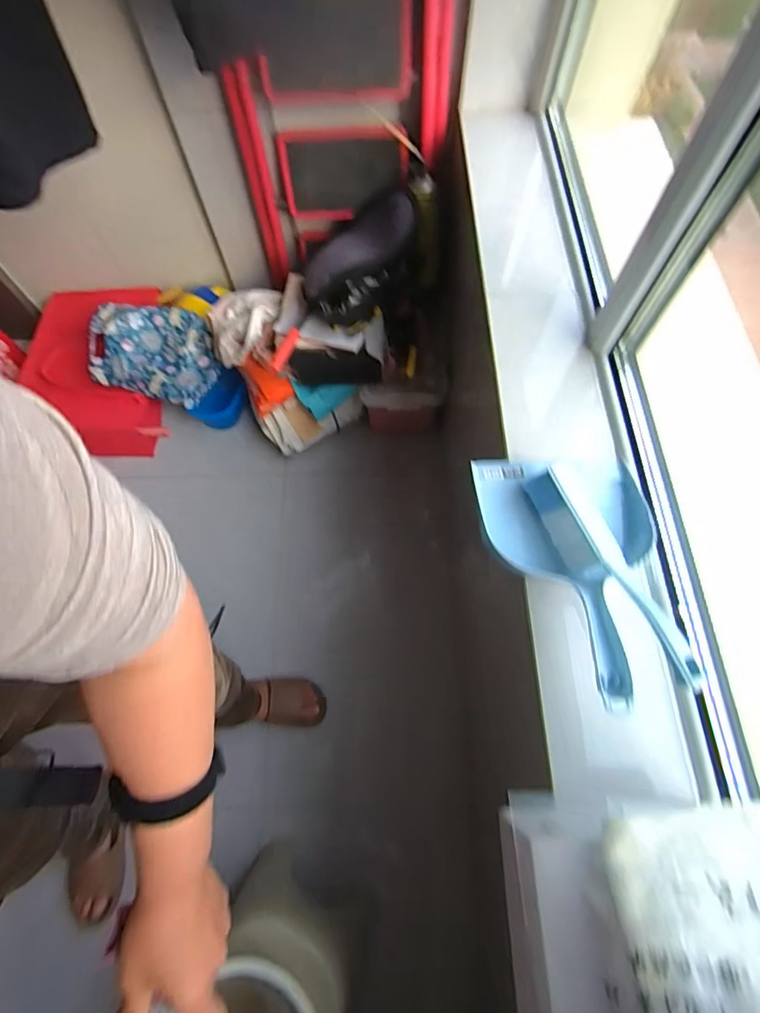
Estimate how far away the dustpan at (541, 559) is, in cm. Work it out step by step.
Edges: (471, 464), (632, 688)
Actual size across the line of sight: about 31.9 cm
Size in the image = sqrt((632 - 471)^2 + (688 - 464)^2) = 276 px
Focal length: about 480 px
Distance from the camera = focal length * actual size / size in the image = 480 * 31.9 / 276 = 55.5 cm
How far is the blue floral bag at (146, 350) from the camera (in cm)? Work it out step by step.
Edges: (88, 364), (220, 364)
Actual size across the line of sight: about 36.3 cm
Size in the image = 220 - 88 = 132 px
Distance from the camera = focal length * actual size / size in the image = 480 * 36.3 / 132 = 132.0 cm
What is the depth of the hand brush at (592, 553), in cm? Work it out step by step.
Edges: (538, 466), (630, 703)
Actual size across the line of sight: about 28.2 cm
Size in the image = sqrt((630 - 538)^2 + (703 - 466)^2) = 254 px
Distance from the camera = focal length * actual size / size in the image = 480 * 28.2 / 254 = 53.3 cm
